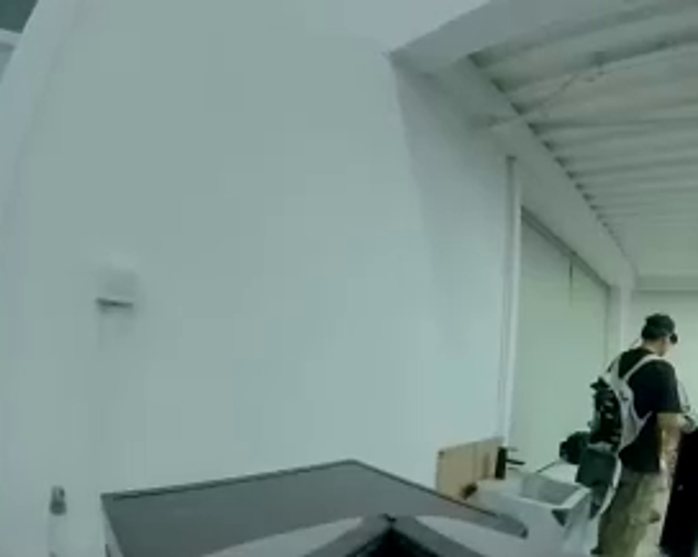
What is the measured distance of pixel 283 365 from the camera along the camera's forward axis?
110.6cm

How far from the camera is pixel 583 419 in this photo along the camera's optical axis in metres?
3.789

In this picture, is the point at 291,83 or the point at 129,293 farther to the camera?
the point at 291,83

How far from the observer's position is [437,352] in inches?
63.97

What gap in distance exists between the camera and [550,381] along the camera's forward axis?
304.4 centimetres

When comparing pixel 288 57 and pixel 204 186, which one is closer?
pixel 204 186

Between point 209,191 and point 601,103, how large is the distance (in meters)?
2.104

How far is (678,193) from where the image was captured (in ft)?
8.263

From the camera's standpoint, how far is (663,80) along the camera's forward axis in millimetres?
1523

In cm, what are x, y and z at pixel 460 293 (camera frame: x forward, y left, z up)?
(177.5, -52.6, -6.8)

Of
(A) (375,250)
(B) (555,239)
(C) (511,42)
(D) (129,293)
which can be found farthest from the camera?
(B) (555,239)

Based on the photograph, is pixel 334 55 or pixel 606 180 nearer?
pixel 334 55

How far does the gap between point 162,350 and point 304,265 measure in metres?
0.481

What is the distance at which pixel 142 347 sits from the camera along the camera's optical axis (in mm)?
852

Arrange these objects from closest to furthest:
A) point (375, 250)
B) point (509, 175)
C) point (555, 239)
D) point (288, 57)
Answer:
1. point (288, 57)
2. point (375, 250)
3. point (509, 175)
4. point (555, 239)

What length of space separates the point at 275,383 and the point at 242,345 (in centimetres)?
15.7

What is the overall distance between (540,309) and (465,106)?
1800mm

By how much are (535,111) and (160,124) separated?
191.1cm

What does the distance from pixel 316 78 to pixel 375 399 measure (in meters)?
1.143

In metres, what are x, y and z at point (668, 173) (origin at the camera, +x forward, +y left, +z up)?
(2.300, -2.322, 0.841)

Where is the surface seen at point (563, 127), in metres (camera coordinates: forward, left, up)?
(2.153, -1.312, 0.976)

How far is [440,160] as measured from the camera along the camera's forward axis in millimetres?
1726

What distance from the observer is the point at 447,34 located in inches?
53.09
